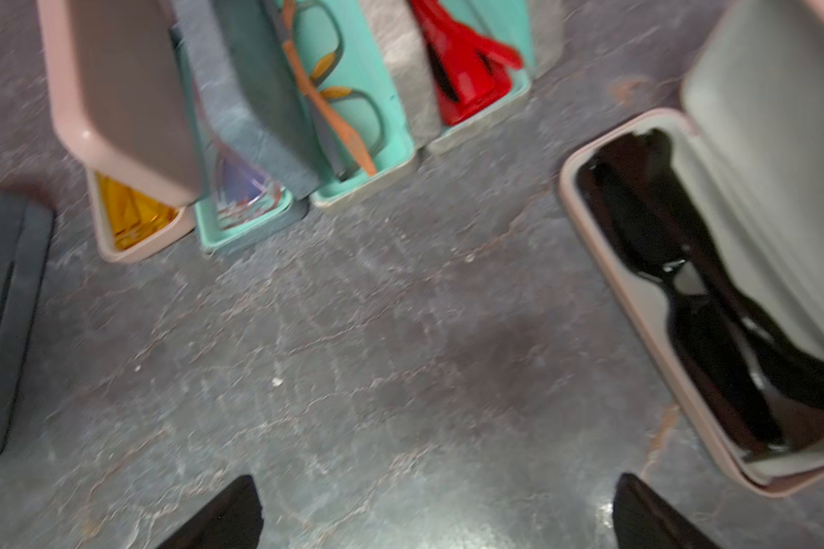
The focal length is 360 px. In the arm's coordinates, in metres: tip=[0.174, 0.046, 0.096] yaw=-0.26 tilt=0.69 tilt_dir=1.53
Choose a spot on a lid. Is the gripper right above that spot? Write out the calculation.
Lid: pixel (818, 93)
Spot straight below the gripper: (467, 440)
Error right in the image ≈ 0.134 m
Error up in the image ≈ 0.124 m
Image right, in the arm's axes = (cos(yaw), sin(yaw)) = (cos(-0.26), sin(-0.26)) = (0.966, -0.257)
Image up, in the arm's axes = (-sin(yaw), cos(yaw)) = (0.257, 0.966)
Move = error right · image right + error up · image up = 0.134 · (0.966, -0.257) + 0.124 · (0.257, 0.966) = (0.161, 0.085) m
Target = tip + move = (0.174, 0.046) + (0.161, 0.085) = (0.335, 0.131) m
Length of the move = √(0.161² + 0.085²) = 0.182 m
Lined up (within 0.02 m)? 0.182 ≥ 0.02, so no
